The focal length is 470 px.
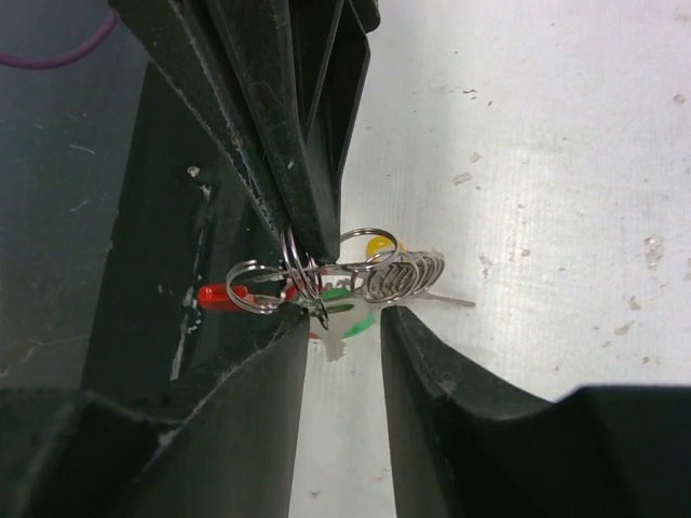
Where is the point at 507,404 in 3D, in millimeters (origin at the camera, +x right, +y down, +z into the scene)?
(25, 23, 72)

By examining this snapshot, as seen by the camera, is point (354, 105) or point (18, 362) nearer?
point (354, 105)

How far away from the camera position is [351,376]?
297mm

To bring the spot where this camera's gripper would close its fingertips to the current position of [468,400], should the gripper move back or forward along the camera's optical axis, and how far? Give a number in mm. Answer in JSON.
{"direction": "back", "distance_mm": 76}

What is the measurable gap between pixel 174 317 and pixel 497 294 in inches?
8.49

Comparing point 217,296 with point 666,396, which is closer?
point 666,396

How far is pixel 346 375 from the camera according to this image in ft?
0.97

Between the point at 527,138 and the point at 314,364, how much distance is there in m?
0.20

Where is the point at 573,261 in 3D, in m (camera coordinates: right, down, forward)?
(0.140, 0.002, 0.285)

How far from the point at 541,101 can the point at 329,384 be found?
23.1 centimetres

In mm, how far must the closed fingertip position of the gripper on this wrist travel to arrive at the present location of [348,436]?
168

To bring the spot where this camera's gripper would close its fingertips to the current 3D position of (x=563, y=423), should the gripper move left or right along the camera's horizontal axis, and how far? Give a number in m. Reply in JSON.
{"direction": "right", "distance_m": 0.018}

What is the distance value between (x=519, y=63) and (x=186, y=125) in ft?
0.80

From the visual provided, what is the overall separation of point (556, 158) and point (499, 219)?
0.06 m

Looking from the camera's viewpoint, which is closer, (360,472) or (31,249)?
(360,472)

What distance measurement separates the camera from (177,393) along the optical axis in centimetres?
7.9

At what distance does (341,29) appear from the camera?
5.81 inches

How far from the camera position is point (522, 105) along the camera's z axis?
1.014 feet

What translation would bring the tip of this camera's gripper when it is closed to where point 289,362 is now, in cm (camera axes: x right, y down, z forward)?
(-1.4, 1.0, -2.2)

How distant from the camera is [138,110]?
0.36 metres

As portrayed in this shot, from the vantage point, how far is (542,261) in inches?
11.35

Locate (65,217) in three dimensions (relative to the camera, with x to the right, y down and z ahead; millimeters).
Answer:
(-212, -31, 355)

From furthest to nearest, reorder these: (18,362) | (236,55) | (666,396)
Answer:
(18,362) → (236,55) → (666,396)

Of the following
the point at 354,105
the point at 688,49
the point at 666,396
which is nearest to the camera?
the point at 666,396

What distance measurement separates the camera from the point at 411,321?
124mm

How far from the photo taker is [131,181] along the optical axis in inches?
13.79

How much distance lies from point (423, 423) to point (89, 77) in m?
0.41
